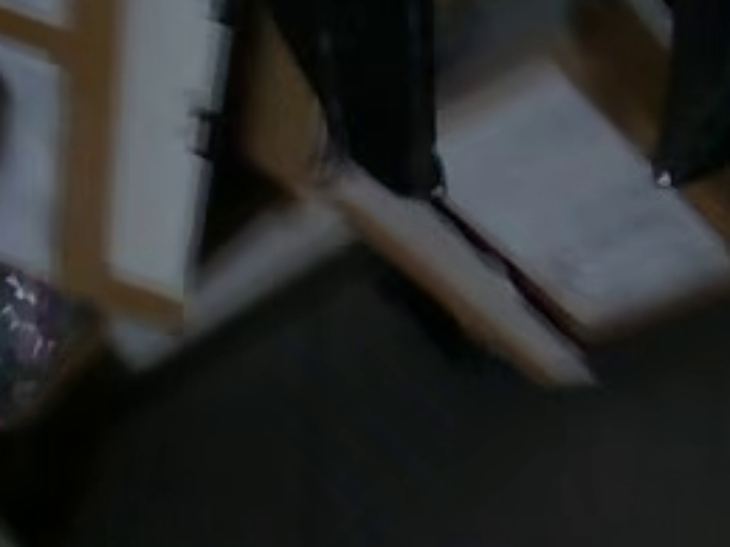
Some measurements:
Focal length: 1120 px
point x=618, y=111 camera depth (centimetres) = 52.2
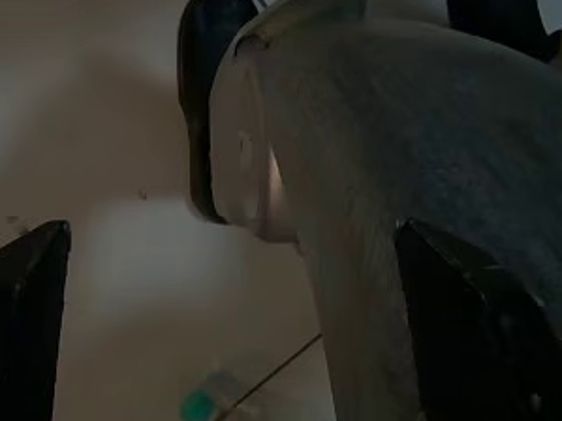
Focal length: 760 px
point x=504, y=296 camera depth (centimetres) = 9.2
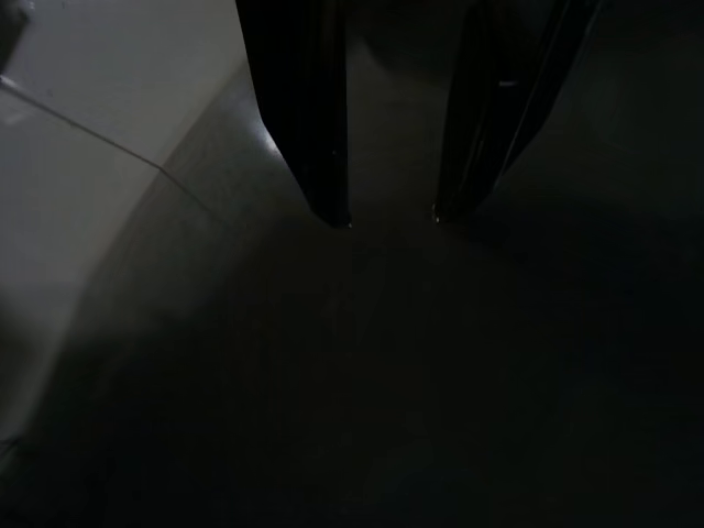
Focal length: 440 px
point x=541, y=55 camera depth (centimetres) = 6.6
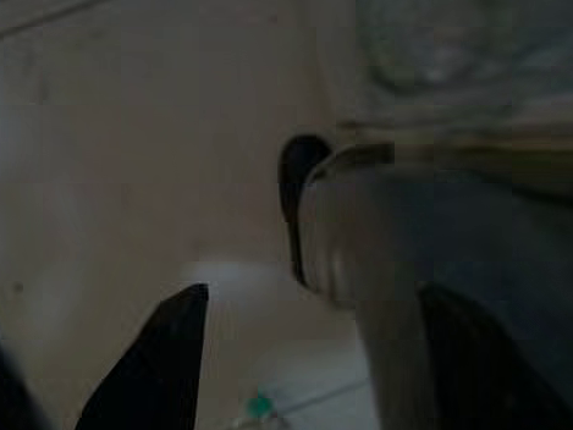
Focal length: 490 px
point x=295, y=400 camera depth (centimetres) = 64.2
